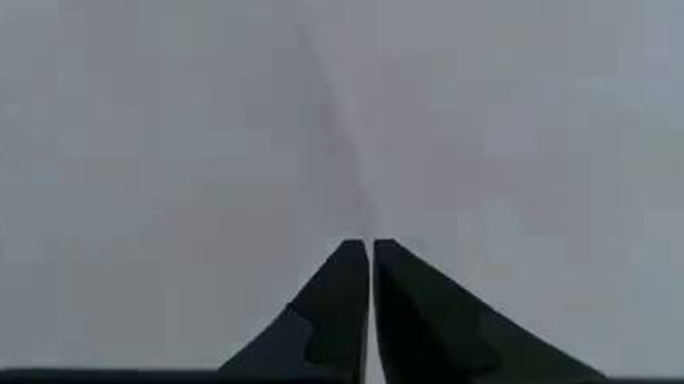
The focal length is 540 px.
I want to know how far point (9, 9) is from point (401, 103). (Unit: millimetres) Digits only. 90
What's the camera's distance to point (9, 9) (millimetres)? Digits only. 101
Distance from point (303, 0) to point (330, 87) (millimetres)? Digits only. 21
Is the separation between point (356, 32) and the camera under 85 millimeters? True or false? False
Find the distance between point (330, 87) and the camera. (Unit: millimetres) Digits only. 129
